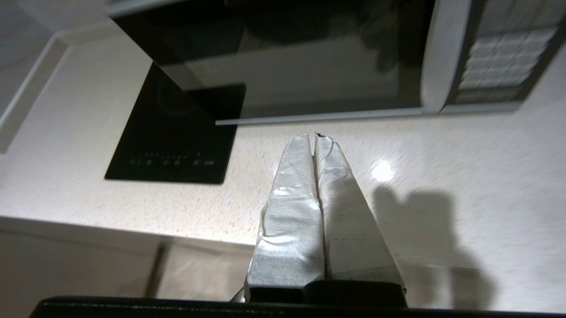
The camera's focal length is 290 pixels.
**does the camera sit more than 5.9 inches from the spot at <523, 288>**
Yes

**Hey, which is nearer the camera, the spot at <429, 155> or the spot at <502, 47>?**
spot at <502, 47>

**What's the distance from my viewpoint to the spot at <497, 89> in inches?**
12.7

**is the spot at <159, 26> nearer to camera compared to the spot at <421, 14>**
No

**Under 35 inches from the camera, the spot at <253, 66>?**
Yes

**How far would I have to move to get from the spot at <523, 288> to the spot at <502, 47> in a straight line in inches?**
10.4

